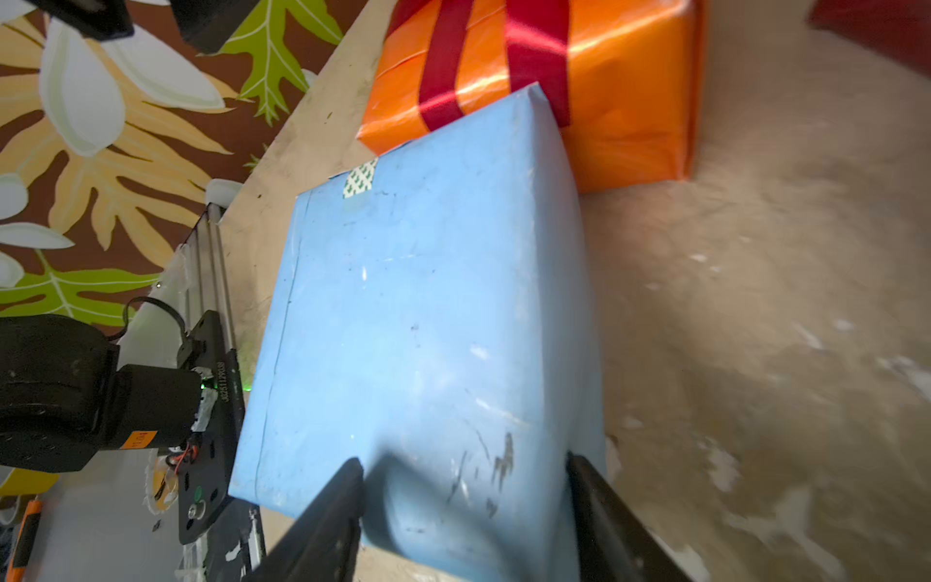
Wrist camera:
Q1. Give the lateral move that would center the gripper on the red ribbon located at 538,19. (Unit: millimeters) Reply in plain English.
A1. It's 26 mm right.

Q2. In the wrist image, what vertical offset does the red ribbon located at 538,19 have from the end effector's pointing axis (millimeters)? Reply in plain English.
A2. Move 117 mm up.

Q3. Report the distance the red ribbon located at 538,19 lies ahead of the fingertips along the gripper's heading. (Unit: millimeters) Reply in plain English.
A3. The red ribbon located at 538,19: 82 mm.

